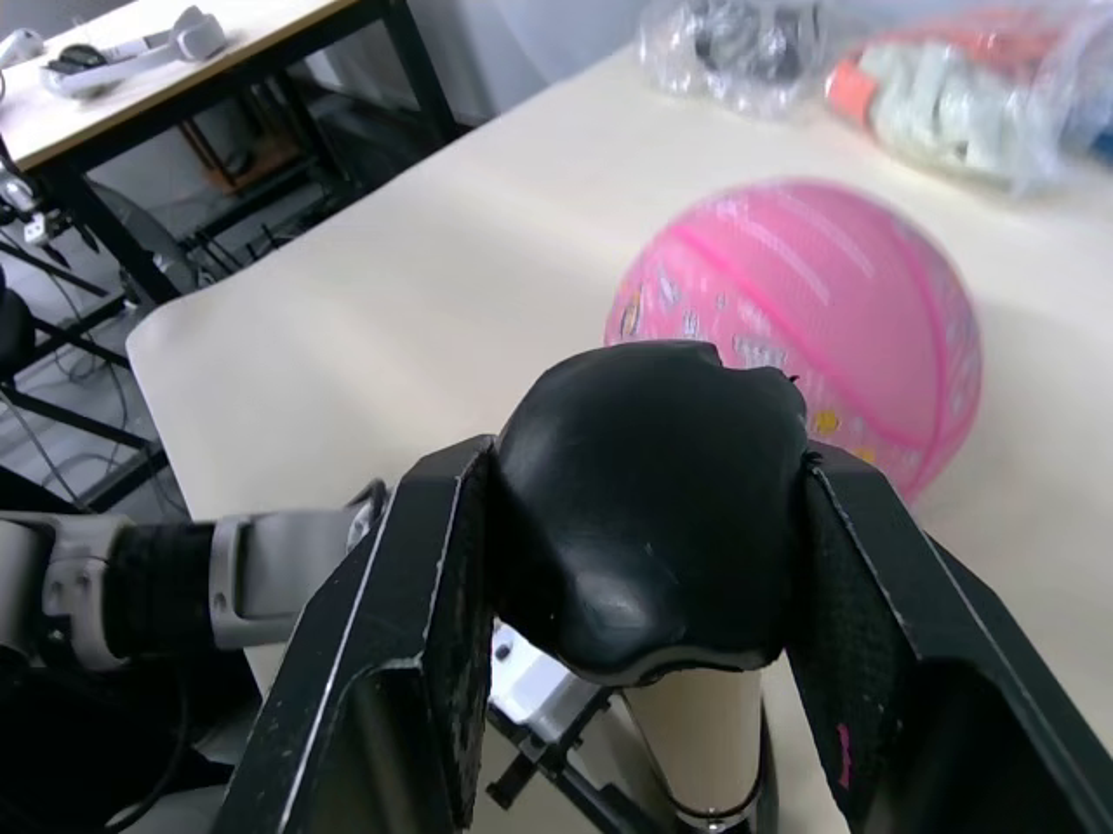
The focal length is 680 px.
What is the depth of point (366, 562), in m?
0.067
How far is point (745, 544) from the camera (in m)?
0.074
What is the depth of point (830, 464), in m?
0.081
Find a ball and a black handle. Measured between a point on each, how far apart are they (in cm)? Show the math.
Ball: pixel (819, 313), depth ~ 27.4 cm
Black handle: pixel (649, 506), depth ~ 7.5 cm
Gap in the image plane ~ 10.8 cm
Depth gap = 27.4 - 7.5 = 19.9 cm
Total distance = sqrt(gap in the image plane**2 + depth gap**2) = sqrt(10.8**2 + 19.9**2) = 22.6 cm
